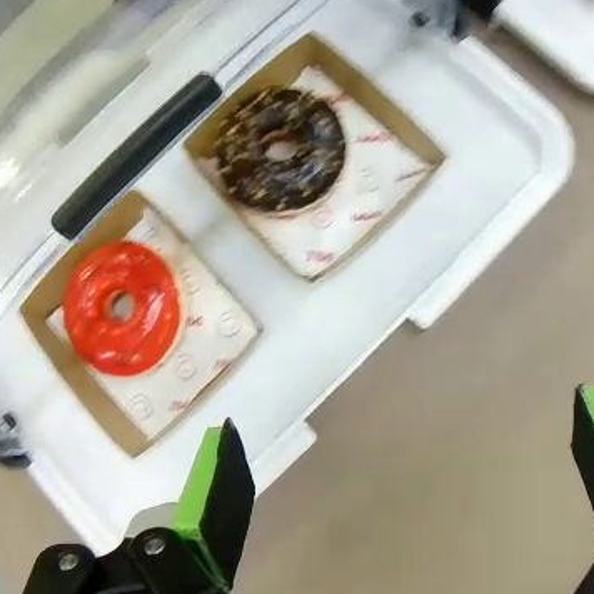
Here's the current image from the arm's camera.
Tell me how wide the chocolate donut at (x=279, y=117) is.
89 millimeters
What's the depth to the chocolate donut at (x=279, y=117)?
409 millimeters
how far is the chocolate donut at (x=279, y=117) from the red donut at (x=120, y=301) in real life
170 millimeters
